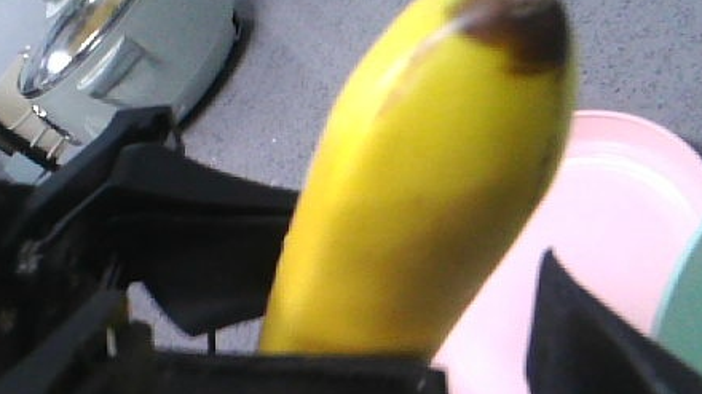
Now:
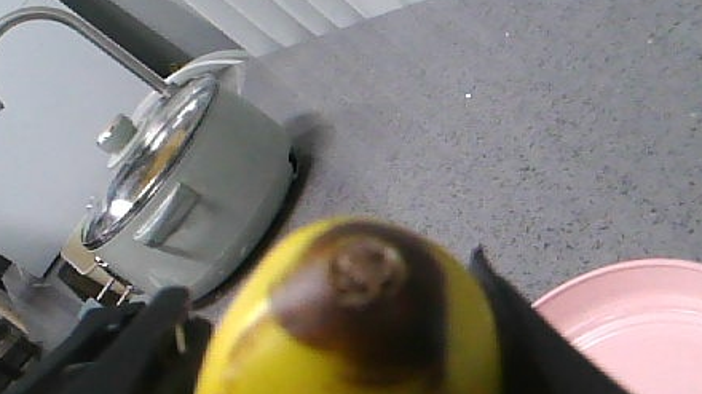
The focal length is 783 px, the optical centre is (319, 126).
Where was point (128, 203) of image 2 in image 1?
[67, 55]
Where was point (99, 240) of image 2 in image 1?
[38, 89]
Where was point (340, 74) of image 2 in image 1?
out of view
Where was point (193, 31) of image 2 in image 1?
out of view
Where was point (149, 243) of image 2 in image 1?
[92, 94]
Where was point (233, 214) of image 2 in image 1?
[176, 70]
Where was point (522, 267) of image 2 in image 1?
hidden
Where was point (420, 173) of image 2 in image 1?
[365, 37]
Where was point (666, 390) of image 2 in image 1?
[583, 219]
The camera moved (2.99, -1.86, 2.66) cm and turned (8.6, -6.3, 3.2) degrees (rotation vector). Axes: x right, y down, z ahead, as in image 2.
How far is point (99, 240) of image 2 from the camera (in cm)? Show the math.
Same point in image 1: (38, 89)
Lens distortion: small
With the camera's turn undone = (38, 89) rotated by (-8.6, 6.3, -3.2) degrees = (132, 219)
Parallax in x = 132 - 99 = 33 px
Pixels from centre = 132 - 319 = -187 px
Depth = (focal length * move right - pixels from centre * move ahead) / parallax = (783 * 2.99 - (-187) * 2.66) / 33 = (2341.17 - (-497.42)) / 33 = 2838.59 / 33 = 86.0 cm
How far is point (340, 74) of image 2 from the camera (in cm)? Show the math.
Same point in image 1: out of view, so can't triangulate
Depth by eye ~ 99.2 cm
